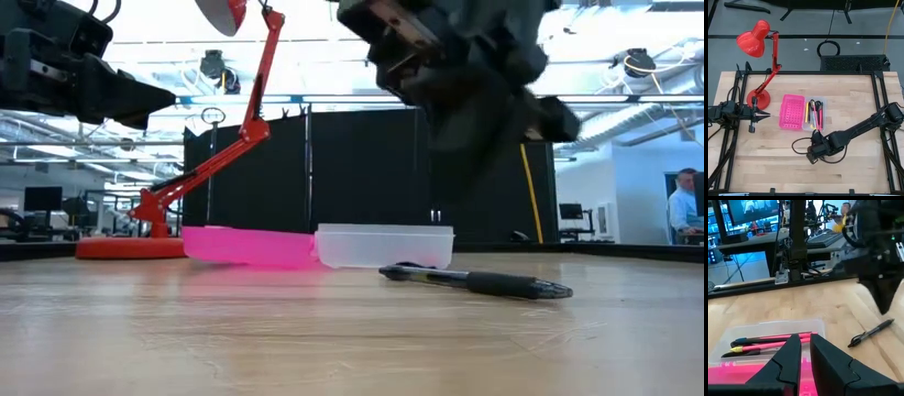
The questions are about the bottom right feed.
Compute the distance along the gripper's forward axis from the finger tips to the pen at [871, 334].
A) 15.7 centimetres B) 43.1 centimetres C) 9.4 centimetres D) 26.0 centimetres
D
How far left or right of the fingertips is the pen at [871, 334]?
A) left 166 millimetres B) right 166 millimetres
B
